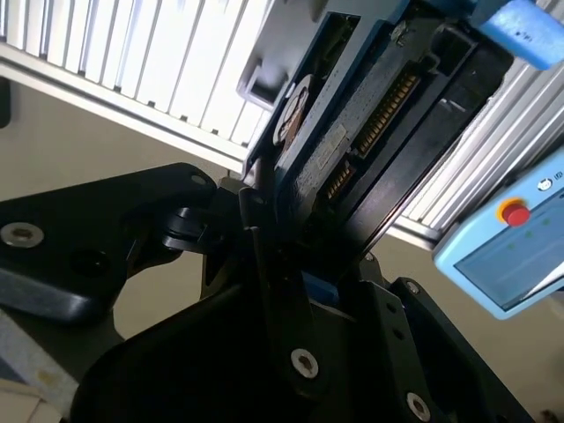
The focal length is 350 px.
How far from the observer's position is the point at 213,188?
10.7cm

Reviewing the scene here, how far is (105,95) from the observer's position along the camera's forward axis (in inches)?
15.91

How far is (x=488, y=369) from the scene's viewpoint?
0.295 feet

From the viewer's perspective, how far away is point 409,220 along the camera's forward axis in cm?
50.9

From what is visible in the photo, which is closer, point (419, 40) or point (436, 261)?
point (419, 40)

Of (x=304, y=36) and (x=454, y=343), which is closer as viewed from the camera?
(x=454, y=343)

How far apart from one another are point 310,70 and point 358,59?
50mm

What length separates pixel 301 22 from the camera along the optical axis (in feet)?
1.189

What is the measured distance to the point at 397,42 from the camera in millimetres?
95

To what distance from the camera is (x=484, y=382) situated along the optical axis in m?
0.084

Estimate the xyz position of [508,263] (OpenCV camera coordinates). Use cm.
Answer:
(33.6, 7.3, 51.2)

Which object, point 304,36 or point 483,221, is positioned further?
point 483,221

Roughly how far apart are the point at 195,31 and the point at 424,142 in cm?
35.9

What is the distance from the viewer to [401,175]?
9.4 centimetres

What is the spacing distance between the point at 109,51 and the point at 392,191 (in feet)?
1.308

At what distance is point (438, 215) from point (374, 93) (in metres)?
0.457

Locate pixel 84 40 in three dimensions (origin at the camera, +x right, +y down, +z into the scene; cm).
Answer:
(-21.5, -18.8, 37.3)

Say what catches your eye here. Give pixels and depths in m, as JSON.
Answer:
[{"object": "pale blue pendant", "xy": [511, 248], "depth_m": 0.496}]
